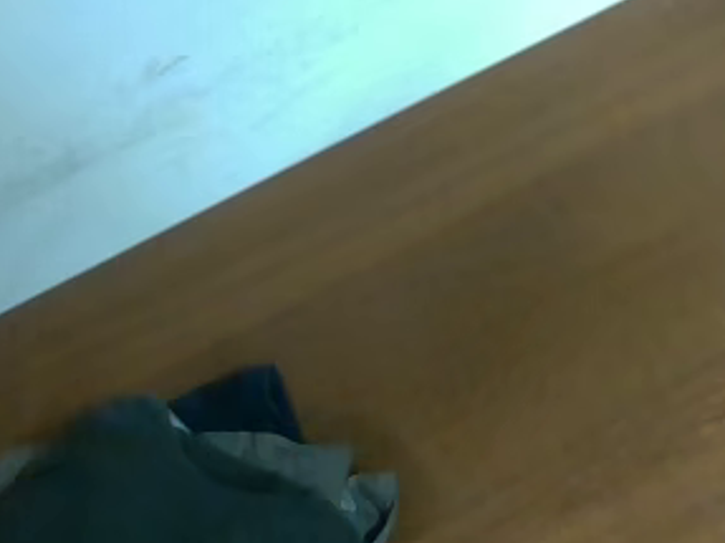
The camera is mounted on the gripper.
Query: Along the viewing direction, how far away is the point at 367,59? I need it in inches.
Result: 29.8 inches
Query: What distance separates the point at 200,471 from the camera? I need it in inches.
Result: 23.1 inches
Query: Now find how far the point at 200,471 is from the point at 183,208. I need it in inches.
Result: 12.2 inches
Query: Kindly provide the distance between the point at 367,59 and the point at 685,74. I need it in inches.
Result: 11.6 inches
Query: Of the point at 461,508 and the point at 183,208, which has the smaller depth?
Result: the point at 461,508
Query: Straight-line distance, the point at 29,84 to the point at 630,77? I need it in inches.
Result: 20.7 inches
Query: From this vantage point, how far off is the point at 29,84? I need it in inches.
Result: 25.9 inches
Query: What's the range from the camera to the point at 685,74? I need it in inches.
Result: 29.2 inches
